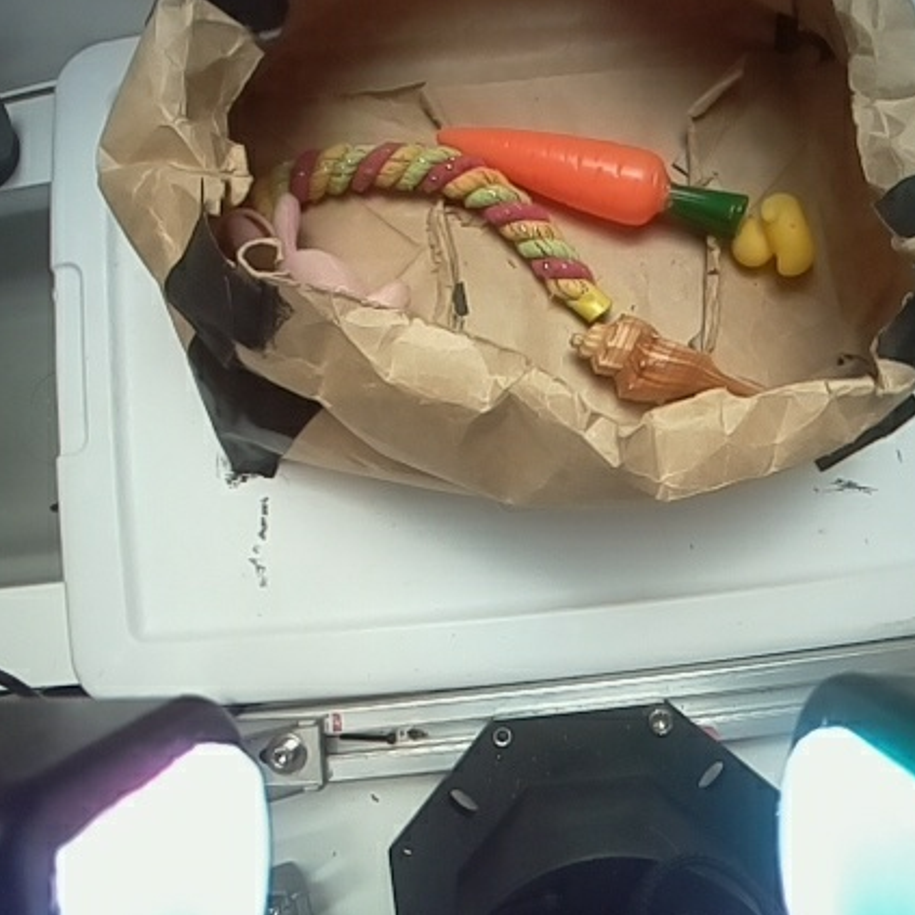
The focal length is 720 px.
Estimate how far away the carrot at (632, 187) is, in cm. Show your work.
Physical size ~ 12.1 cm
Edge pixels: (455, 128), (738, 222)
Size in pixels = sqrt((738 - 455)**2 + (222 - 128)**2) = 298 px
Depth = focal length * physical size / size in pixels = 720 * 12.1 / 298 = 29.2 cm
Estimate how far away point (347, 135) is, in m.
0.30
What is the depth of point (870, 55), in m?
0.20
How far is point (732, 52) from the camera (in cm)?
29.1
